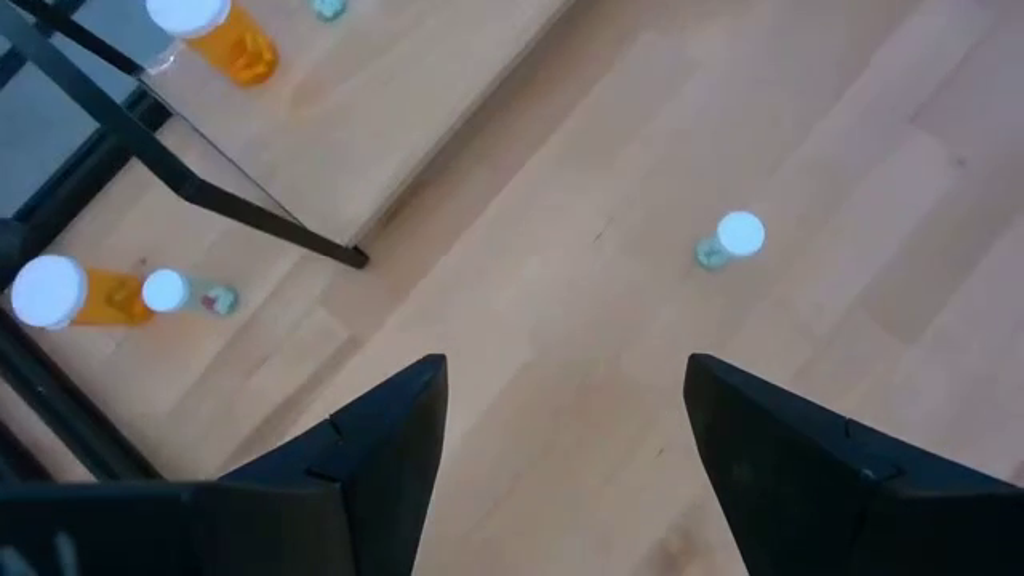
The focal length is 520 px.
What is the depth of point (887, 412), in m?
0.340
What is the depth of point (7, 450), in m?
0.364
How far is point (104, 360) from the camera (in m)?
0.382
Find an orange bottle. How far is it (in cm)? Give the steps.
Position in the image: (66, 293)
Edge pixels: (82, 266), (82, 324)
Apparent size = 324 − 266 = 58 px
Physical size ≈ 3.8 cm
Distance = focal length × physical size / apparent size = 520 × 3.8 / 58 = 34.1 cm
